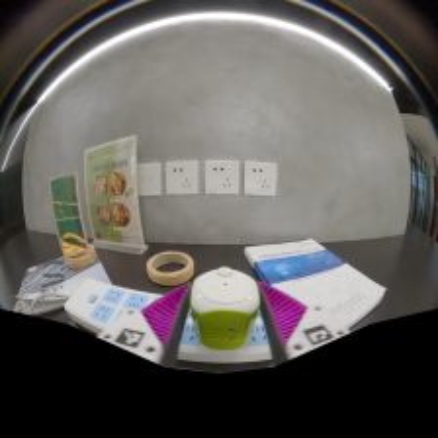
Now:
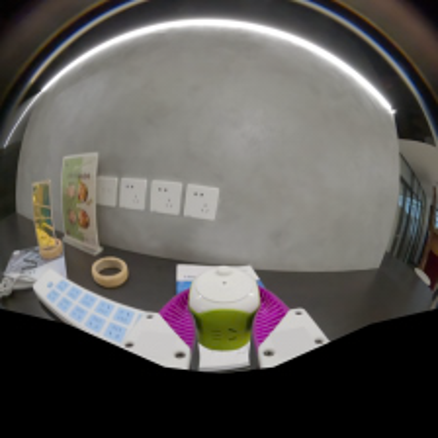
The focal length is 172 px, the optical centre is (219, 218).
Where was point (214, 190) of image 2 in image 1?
[272, 165]
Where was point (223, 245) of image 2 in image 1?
[285, 221]
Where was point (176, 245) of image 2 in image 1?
[237, 228]
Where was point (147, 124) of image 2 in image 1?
[190, 104]
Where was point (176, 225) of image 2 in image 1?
[236, 206]
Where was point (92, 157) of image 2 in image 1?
[129, 141]
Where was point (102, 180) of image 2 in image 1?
[141, 168]
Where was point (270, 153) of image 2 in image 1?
[314, 128]
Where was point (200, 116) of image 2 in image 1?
[245, 95]
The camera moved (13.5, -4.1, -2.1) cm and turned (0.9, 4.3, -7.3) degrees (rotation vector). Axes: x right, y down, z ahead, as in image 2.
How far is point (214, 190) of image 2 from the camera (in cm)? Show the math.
Same point in image 1: (272, 165)
Lens distortion: too large to triangulate
Estimated depth ~ 44.9 cm
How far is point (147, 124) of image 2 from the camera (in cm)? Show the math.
Same point in image 1: (190, 104)
Lens distortion: too large to triangulate
Estimated depth ~ 39.8 cm
